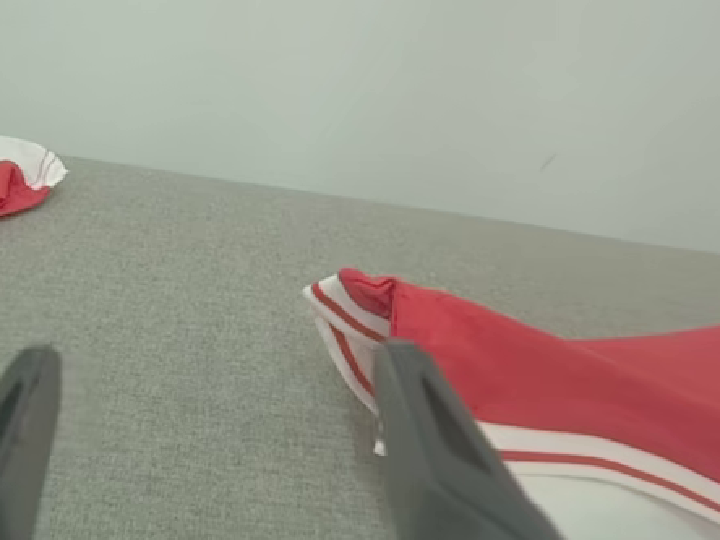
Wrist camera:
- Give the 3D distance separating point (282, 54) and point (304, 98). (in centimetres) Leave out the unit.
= 3.9
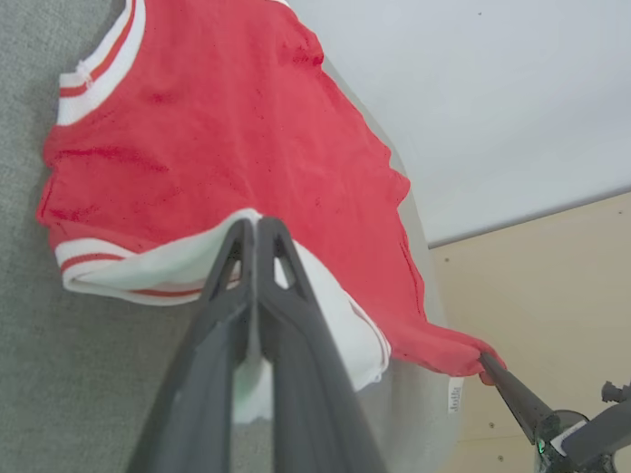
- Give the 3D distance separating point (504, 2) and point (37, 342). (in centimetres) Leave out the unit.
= 83.7
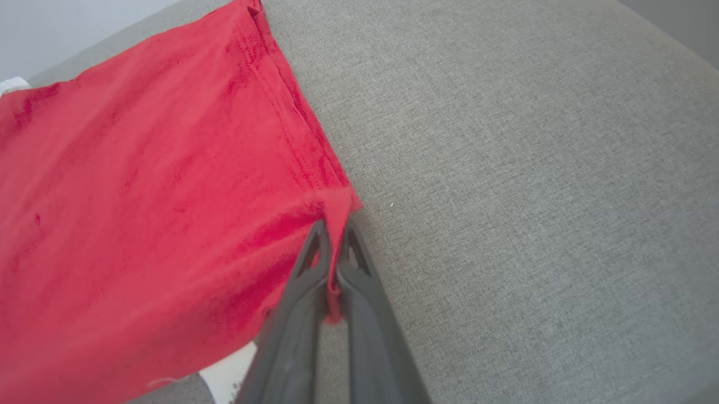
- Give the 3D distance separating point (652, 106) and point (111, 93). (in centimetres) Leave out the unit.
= 38.0
